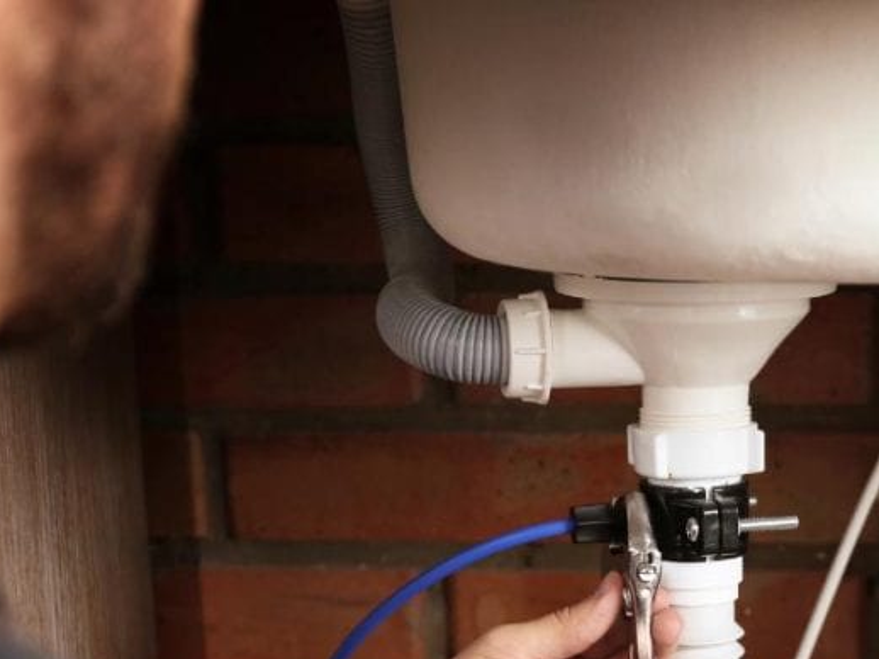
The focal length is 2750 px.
Along the camera's viewing axis, the white electrical cable at (849, 547) is 1.40 m out.
Of the point at (818, 29) and the blue flexible tube at (384, 615), the one farther from the camera is the blue flexible tube at (384, 615).
The single brick at (750, 613) has a depth from the camera of 1.48 m.
The distance from the camera to the point at (265, 90) is 1.42 m.
The point at (862, 617) lies at roughly 1.48 m from the camera.
From the viewpoint of this photo, the point at (720, 505) is 1.19 m away.
